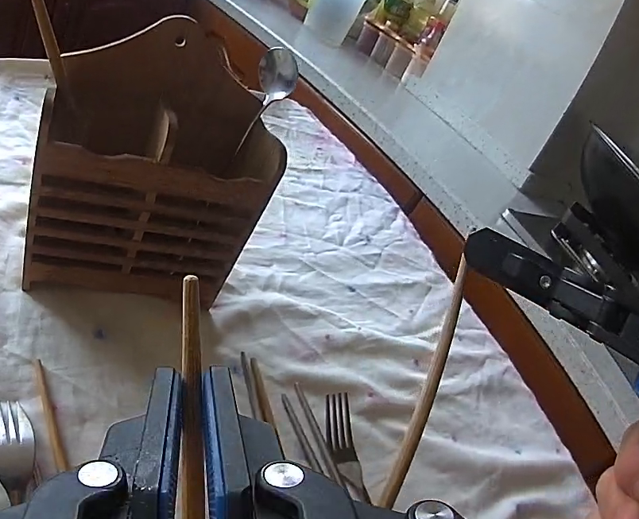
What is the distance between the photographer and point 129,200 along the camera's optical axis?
270 millimetres

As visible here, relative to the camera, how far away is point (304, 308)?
0.414 m

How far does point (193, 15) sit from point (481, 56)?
747 millimetres

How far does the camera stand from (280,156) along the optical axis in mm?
299

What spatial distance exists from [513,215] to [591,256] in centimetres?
18.0

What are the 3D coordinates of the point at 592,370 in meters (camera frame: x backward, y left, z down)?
(-0.510, -0.335, 0.126)

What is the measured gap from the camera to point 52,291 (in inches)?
11.60

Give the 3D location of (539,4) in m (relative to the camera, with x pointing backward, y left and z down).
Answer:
(-0.821, -0.476, -0.489)

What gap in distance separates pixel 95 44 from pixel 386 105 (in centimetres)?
80.8

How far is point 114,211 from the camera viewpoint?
0.898 feet

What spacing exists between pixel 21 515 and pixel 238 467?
0.129ft

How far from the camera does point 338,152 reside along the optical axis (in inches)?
27.27

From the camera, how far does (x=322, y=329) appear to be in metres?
0.408

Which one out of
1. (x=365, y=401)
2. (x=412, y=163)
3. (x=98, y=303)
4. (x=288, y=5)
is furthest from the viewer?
(x=288, y=5)

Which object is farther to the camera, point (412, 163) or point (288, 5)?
point (288, 5)

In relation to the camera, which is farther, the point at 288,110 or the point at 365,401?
the point at 288,110

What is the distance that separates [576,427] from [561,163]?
1.892ft

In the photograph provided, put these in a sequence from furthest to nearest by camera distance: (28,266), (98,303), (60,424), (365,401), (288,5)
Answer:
(288,5) → (365,401) → (98,303) → (28,266) → (60,424)

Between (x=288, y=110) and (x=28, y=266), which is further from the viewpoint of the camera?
(x=288, y=110)

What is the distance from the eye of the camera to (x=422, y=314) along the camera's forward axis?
0.502 metres

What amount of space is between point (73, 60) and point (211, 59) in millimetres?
88

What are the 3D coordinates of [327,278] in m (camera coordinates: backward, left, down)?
(-0.466, -0.008, 0.018)

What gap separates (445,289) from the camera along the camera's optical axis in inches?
21.97
